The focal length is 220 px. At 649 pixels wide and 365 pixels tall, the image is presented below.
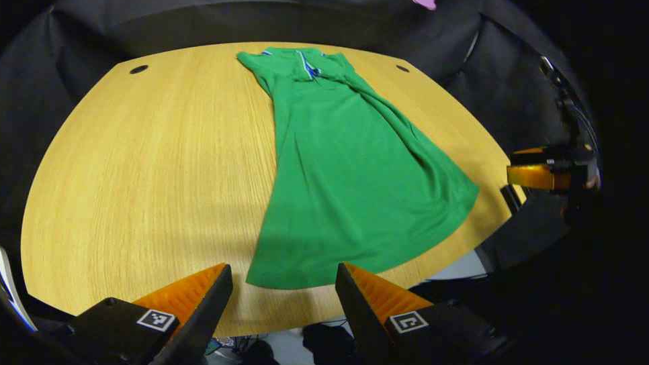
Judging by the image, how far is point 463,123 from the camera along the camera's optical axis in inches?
19.15

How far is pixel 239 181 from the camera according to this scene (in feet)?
0.71

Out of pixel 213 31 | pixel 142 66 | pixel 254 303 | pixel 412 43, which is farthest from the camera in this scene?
pixel 412 43

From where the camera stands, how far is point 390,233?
22.0 cm

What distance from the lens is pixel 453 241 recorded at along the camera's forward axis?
240 mm

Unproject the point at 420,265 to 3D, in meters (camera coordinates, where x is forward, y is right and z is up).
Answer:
(0.209, 0.112, -0.103)

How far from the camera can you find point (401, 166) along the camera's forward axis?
0.29 meters

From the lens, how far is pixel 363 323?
85 mm

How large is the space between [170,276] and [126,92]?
0.42 m

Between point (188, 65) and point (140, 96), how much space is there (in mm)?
160

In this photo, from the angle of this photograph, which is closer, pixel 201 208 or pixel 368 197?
pixel 201 208

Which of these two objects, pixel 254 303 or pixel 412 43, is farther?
pixel 412 43

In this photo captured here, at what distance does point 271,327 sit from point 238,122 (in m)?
0.28

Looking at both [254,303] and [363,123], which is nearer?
[254,303]

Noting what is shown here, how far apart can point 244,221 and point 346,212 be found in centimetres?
10.4

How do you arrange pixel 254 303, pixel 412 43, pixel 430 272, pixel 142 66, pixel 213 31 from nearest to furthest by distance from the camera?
pixel 254 303 → pixel 430 272 → pixel 142 66 → pixel 213 31 → pixel 412 43

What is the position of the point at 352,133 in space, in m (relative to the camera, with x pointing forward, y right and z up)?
(0.302, 0.042, 0.080)

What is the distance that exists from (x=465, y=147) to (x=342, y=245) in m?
0.39

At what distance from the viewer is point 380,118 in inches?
13.64

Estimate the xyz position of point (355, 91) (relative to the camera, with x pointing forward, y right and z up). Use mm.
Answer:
(386, 66, 202)

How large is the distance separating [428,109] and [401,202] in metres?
0.35

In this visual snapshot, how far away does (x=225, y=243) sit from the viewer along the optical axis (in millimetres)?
174

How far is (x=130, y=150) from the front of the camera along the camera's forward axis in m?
0.19
